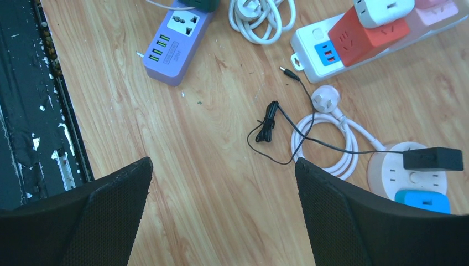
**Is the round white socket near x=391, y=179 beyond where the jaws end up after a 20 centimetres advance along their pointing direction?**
no

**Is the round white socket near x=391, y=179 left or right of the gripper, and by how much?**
right 22.0 centimetres

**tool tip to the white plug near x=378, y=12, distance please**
25.8 centimetres

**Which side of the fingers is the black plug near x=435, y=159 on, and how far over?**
right 24.6 centimetres

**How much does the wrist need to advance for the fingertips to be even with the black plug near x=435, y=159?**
7.5 centimetres

